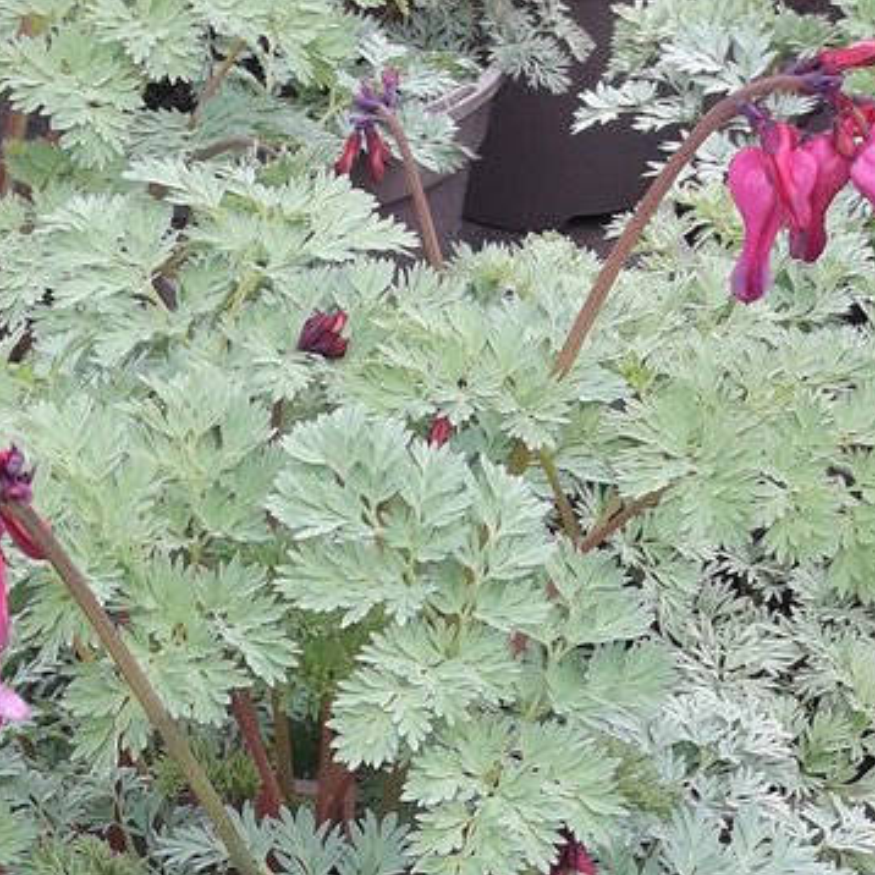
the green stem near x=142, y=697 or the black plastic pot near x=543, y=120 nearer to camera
The green stem
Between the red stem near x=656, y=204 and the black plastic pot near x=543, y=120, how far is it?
40.2 cm
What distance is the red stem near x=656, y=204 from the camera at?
53.9 cm
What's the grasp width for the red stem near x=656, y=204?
0.3 cm
